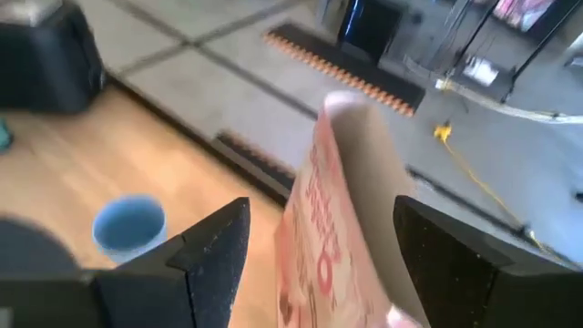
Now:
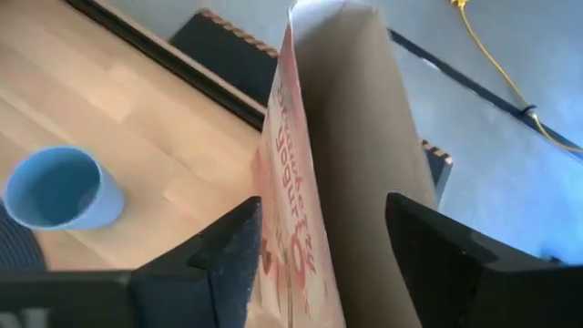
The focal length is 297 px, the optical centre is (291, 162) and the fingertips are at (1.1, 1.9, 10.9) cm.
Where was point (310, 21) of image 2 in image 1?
[336, 110]
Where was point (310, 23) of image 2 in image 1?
[335, 113]
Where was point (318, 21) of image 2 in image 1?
[340, 111]
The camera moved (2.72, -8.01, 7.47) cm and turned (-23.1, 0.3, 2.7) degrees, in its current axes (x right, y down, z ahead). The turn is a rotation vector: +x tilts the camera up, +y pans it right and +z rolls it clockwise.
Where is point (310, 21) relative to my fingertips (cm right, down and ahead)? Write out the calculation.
Match in image 1: (336, 110)
Lens distortion: small
With the camera's turn undone = (336, 110) rotated by (23.1, -0.3, -2.7) degrees = (336, -34)
Shift in y = -34 - 21 = -55 px
Pixels from centre = -34 - 162 = -196 px
Depth = (focal length * move down - pixels from centre * move ahead) / shift = (297 * (-8.01) - (-196) * 7.47) / (-55) = (-2378.97 - (-1464.12)) / (-55) = -914.85 / (-55) = 16.6 cm
Right of the camera = (x - centre x) * depth / focal length = (310 - 291) * 16.6 / 297 = 1.1 cm
Down from the camera = (y - centre y) * depth / focal length = (21 - 162) * 16.6 / 297 = -7.9 cm
Offset = (right, down, depth) - fingertips = (1.1, -7.9, 16.6) - (1.1, 1.9, 10.9) = (0.0, -9.8, 5.7) cm
Between the fingers? no
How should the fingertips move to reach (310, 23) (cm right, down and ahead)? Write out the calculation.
Match in image 1: (335, 113)
Lens distortion: small
With the camera's turn undone = (335, 113) rotated by (23.1, -0.3, -2.7) degrees = (335, -29)
Shift in y = -29 - 23 = -52 px
Pixels from centre = -29 - 162 = -191 px
Depth = (focal length * move down - pixels from centre * move ahead) / shift = (297 * (-8.01) - (-191) * 7.47) / (-52) = (-2378.97 - (-1426.77)) / (-52) = -952.2 / (-52) = 18.3 cm
Right of the camera = (x - centre x) * depth / focal length = (310 - 291) * 18.3 / 297 = 1.2 cm
Down from the camera = (y - centre y) * depth / focal length = (23 - 162) * 18.3 / 297 = -8.6 cm
Offset = (right, down, depth) - fingertips = (1.2, -8.6, 18.3) - (1.1, 1.9, 10.9) = (0.1, -10.5, 7.4) cm
Between the fingers? no
